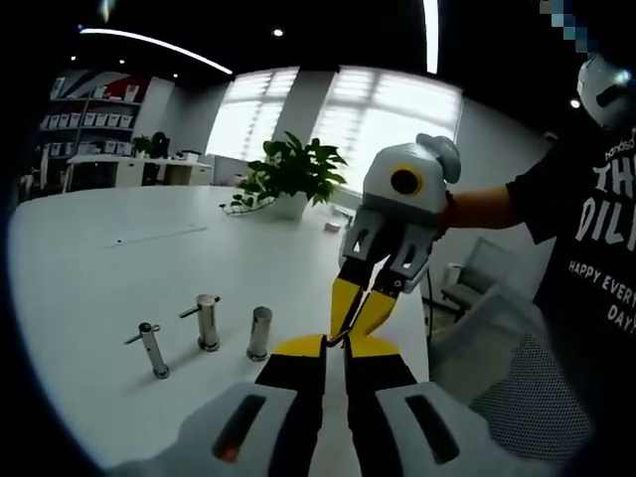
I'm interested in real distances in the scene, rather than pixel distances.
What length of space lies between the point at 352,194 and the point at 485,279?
6.044 feet

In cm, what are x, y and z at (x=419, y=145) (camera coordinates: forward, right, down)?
(16.7, 8.2, -8.9)

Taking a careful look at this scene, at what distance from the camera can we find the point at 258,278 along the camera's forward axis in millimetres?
367

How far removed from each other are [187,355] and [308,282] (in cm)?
27.9

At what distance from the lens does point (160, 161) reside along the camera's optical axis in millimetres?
2243

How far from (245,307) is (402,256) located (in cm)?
23.1

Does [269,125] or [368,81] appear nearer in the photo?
[368,81]

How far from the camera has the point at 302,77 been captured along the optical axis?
2.57 m

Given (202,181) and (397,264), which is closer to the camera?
(397,264)

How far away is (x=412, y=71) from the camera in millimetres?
2010

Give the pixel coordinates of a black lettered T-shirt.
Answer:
(606,248)

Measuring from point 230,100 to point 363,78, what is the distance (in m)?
2.85

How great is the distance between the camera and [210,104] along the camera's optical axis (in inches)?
138.47

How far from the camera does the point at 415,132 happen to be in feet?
7.23

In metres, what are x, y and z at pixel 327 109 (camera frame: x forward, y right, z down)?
(2.564, -0.044, -1.883)

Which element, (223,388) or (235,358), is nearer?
(223,388)

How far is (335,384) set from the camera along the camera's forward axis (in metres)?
0.20

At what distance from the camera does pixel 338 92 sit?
2476 mm
